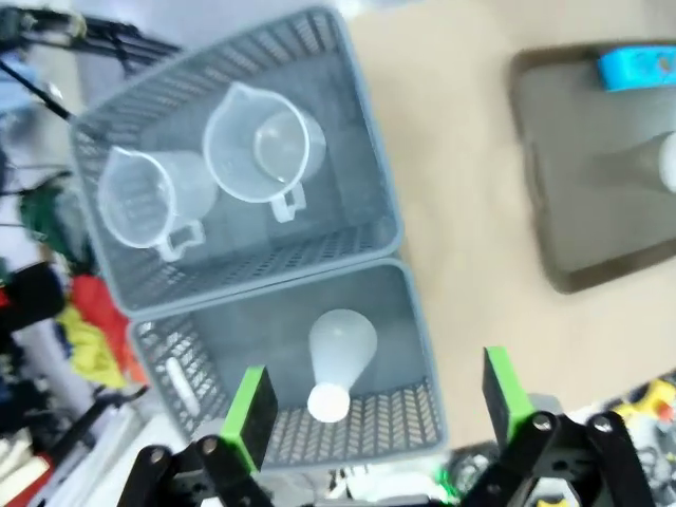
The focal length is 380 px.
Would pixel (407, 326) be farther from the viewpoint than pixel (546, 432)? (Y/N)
Y.
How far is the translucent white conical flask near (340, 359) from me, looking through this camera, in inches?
15.4 inches.
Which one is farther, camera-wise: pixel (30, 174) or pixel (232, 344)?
Pixel (30, 174).
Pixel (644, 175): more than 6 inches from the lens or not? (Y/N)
Y.
